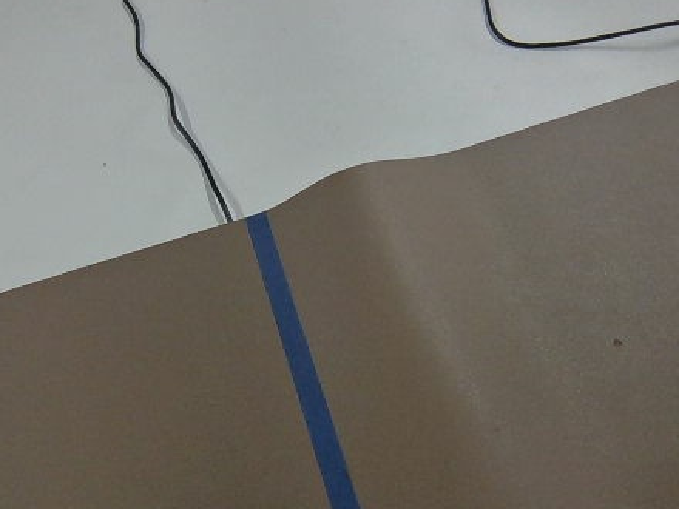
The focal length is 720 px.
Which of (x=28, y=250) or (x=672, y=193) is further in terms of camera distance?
(x=28, y=250)

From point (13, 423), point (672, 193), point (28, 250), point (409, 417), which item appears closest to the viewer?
point (409, 417)

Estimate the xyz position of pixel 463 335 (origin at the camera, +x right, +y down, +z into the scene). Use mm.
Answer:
(51, 33, 291)

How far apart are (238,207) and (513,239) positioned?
22.1cm

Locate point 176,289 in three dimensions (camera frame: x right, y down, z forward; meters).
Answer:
(-0.073, 0.016, 0.322)

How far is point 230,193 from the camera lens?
0.49 metres

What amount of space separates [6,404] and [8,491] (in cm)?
3.8

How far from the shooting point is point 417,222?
0.33 m

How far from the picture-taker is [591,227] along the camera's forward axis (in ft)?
1.03

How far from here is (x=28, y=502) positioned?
0.28 m

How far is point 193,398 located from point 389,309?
89 millimetres

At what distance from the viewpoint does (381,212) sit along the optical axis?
32.8 centimetres

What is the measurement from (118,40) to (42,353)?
35.6 centimetres

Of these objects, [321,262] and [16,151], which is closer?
[321,262]

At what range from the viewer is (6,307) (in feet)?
1.07

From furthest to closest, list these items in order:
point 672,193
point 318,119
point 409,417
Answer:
point 318,119 > point 672,193 > point 409,417

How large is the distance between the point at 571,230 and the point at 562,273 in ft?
0.07

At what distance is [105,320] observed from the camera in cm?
31.7

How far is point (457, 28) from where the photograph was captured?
21.74 inches

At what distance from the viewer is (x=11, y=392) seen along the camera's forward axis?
0.30 metres

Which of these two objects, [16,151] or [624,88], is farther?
[16,151]

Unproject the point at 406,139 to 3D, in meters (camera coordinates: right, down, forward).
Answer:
(0.046, -0.079, 0.497)
